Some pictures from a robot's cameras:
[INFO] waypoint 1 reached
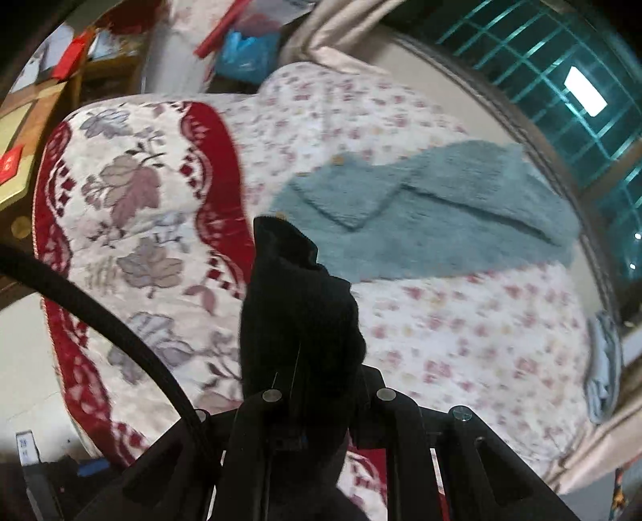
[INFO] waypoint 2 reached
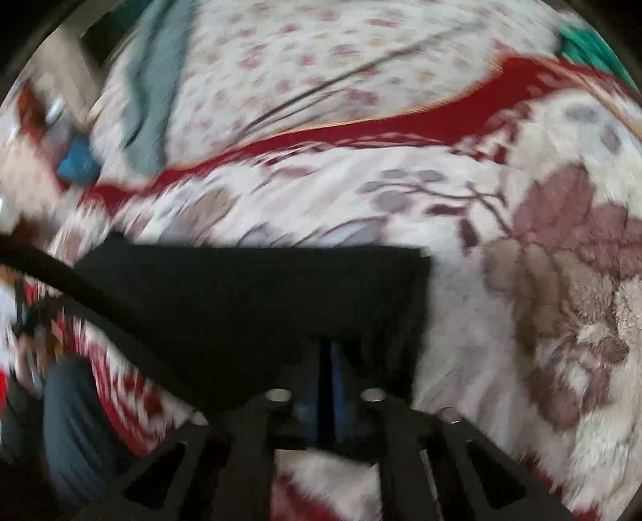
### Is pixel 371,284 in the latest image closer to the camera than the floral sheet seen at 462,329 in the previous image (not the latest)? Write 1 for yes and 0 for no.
1

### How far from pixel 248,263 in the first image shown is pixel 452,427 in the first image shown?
about 51.7 centimetres

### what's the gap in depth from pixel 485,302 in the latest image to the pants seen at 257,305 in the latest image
about 3.1 centimetres

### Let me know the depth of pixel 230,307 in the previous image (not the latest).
about 43.4 centimetres

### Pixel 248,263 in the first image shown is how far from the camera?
about 52.7 centimetres

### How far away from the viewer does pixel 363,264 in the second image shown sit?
about 14.4 centimetres

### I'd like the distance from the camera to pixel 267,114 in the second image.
about 35.6 centimetres

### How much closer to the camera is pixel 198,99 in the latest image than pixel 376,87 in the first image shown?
8.1 centimetres

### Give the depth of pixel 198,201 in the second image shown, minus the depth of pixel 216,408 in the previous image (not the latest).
-5.7 centimetres

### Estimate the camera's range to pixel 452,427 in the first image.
about 6.2 centimetres

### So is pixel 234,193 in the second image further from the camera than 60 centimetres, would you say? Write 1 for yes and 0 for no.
0

